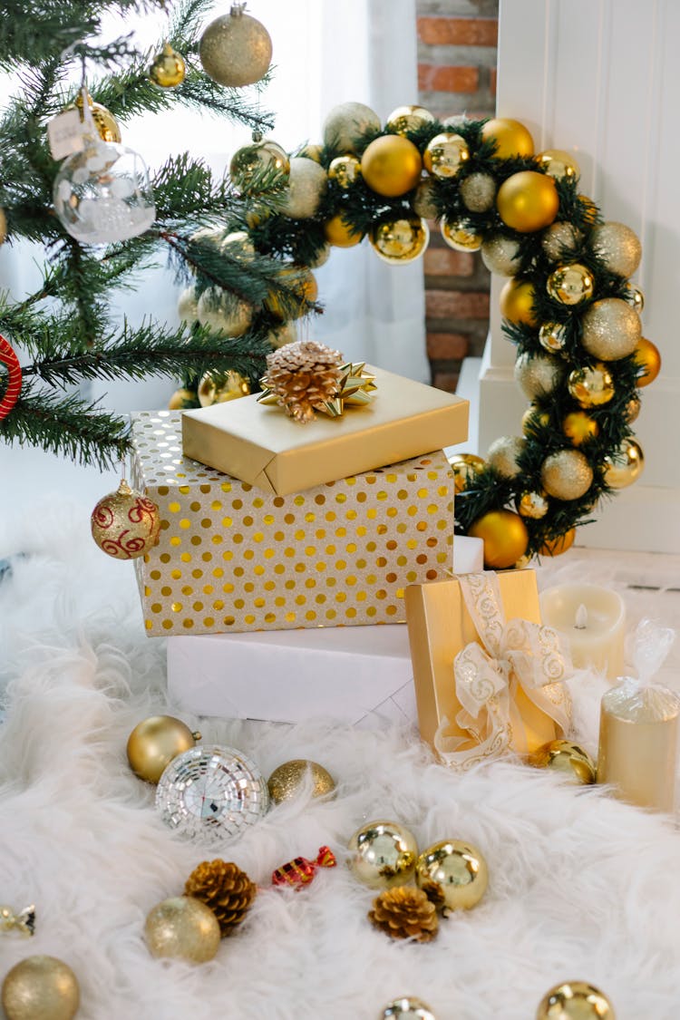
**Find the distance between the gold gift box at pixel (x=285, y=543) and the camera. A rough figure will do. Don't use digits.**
Five feet.

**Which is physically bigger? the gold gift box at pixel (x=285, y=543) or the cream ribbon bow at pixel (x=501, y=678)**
The gold gift box.

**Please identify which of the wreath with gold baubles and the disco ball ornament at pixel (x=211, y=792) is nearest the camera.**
The disco ball ornament.

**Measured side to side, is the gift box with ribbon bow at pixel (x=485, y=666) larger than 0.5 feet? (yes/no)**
No.

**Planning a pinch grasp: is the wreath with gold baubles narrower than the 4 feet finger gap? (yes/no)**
Yes.

